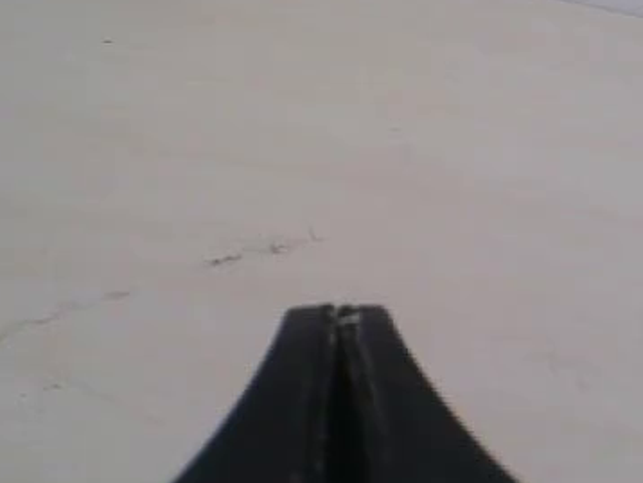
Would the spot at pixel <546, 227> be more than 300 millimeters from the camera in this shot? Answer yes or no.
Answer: Yes.
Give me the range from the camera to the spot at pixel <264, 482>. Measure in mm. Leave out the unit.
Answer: 78
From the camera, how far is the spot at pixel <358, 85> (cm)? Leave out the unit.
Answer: 50.2
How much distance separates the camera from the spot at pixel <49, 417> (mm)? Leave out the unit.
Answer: 307
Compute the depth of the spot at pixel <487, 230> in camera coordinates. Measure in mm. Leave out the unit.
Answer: 428
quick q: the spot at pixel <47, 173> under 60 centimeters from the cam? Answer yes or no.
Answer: Yes.
